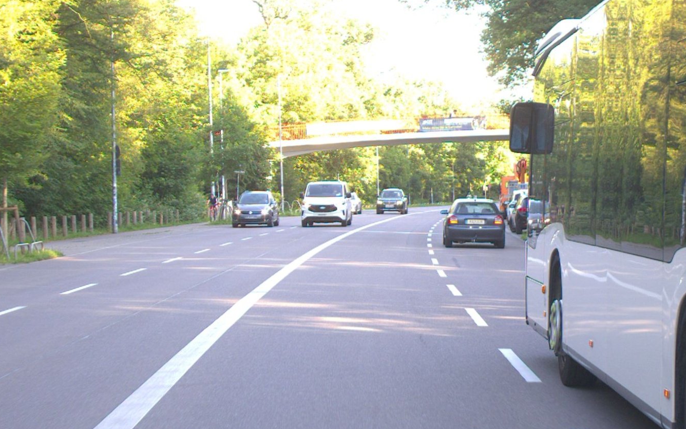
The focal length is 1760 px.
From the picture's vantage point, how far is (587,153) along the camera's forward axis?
13.2 metres

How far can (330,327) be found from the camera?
772 inches

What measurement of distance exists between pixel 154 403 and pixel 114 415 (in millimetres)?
596

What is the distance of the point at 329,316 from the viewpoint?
21.3 metres

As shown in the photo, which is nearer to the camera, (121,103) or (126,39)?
(126,39)

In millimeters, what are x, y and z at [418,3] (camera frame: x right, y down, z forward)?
(2488, -6878, 57910)

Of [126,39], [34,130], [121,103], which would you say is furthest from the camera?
[121,103]

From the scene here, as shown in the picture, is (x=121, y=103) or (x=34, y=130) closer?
(x=34, y=130)

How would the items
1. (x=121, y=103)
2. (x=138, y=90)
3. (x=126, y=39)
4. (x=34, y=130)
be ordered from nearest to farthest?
1. (x=34, y=130)
2. (x=126, y=39)
3. (x=121, y=103)
4. (x=138, y=90)

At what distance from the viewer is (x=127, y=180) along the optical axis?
74433 mm

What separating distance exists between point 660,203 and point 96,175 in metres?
61.7

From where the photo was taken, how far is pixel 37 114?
133ft

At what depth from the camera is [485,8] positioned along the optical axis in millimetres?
53454

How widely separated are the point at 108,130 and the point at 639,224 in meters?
60.3

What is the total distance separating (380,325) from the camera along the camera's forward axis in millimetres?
20070

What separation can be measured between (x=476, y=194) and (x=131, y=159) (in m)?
26.6

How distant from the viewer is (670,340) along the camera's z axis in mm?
9207

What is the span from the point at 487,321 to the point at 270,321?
2650 mm

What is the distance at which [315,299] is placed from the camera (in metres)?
24.4

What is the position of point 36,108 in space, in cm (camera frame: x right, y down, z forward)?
(-706, -243, 4060)

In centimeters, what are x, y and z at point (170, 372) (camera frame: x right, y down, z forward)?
(-146, 132, 1489)

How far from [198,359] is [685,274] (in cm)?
781

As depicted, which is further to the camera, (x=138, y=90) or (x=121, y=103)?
(x=138, y=90)
